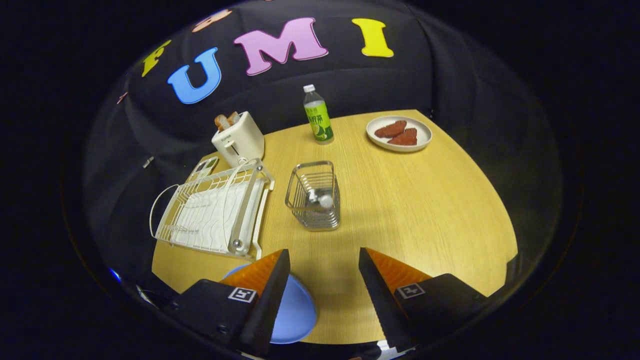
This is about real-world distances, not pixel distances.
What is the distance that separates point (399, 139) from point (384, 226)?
0.939 ft

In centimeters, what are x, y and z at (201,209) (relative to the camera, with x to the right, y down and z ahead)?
(-38.9, 8.4, 40.5)

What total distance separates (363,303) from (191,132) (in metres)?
1.075

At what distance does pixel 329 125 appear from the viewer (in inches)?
17.95

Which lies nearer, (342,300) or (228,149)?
(342,300)

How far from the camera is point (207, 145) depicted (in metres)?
0.730

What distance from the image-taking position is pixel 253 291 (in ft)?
0.214

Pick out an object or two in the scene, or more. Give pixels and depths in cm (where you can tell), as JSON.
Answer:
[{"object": "white spoon", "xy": [324, 201]}, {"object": "white dish rack", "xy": [215, 209], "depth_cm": 38.5}, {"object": "blue plate", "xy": [295, 312]}, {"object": "cream toaster", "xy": [238, 138], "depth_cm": 42.1}, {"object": "wooden table", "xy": [425, 209], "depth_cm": 26.1}, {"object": "phone", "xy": [203, 168], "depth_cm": 58.4}]

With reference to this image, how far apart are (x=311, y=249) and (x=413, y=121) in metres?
0.520

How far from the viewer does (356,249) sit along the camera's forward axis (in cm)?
24.3

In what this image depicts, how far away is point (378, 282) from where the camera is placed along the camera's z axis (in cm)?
8.3

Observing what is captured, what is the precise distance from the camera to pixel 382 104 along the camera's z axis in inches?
26.26

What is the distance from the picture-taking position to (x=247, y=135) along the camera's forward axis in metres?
0.444

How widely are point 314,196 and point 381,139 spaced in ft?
0.933

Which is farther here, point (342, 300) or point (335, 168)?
point (335, 168)

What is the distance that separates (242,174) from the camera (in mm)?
477

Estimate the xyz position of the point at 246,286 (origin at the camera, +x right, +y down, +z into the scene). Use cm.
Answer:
(-4.8, 7.1, 7.4)

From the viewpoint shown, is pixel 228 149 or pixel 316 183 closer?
pixel 316 183
